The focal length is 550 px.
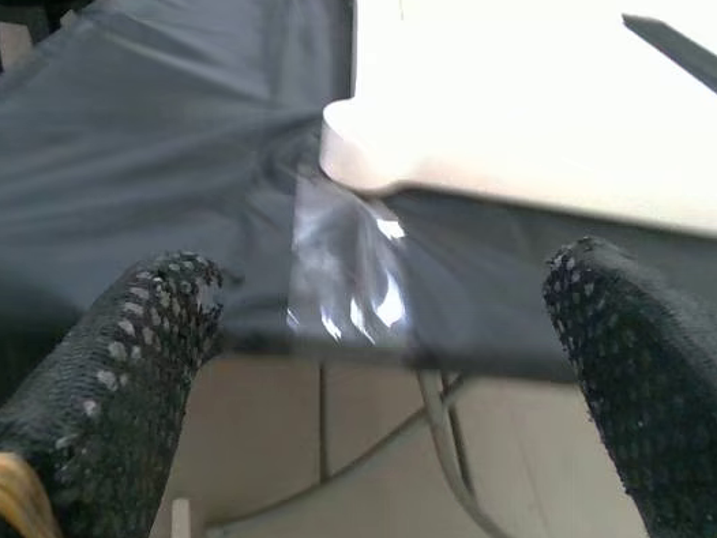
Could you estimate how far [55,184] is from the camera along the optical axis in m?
0.271

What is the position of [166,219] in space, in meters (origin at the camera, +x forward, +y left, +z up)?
(0.265, 0.094, 0.024)

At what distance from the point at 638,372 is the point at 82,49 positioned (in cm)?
46.1

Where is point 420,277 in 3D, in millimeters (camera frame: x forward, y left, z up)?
(267, -30, -4)

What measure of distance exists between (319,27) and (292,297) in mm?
424

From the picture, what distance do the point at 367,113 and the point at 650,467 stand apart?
0.273 meters

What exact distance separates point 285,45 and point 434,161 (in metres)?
0.268

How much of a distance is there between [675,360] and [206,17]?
569 mm

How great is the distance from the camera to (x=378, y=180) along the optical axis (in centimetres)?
31.1

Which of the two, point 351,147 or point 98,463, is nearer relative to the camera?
point 98,463

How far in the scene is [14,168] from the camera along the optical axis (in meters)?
0.276

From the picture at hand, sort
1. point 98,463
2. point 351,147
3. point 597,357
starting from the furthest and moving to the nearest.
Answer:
1. point 351,147
2. point 597,357
3. point 98,463

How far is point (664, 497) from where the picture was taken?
7.2 centimetres

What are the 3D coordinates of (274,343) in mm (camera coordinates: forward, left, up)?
(220, 34, -30)

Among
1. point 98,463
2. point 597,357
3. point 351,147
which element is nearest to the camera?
point 98,463

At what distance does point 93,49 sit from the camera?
1.370 ft

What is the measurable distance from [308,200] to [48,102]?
0.186 meters

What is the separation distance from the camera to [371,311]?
24.2 cm

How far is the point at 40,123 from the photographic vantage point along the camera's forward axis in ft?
1.033

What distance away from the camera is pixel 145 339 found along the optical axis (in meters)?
0.073

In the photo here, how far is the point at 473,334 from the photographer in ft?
0.801

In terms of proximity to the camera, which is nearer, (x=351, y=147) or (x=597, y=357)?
(x=597, y=357)

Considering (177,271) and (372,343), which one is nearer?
(177,271)
